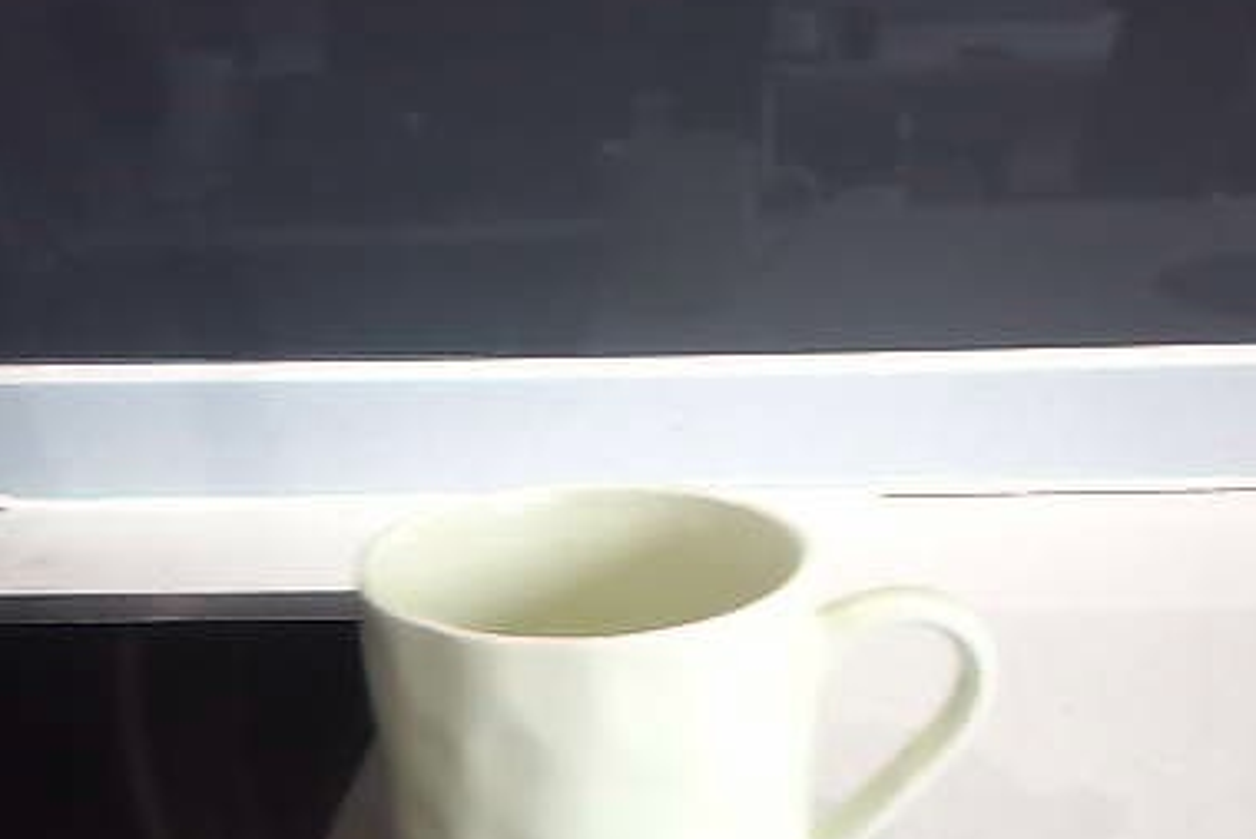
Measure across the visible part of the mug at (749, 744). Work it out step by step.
Real size ≈ 12.1 cm
Opposite edges: (387, 797), (978, 712)
Apparent size = √((978 − 387)² + (797 − 712)²) = 597 px
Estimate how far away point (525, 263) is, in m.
0.603
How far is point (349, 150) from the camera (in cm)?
58.5
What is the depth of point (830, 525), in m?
0.579
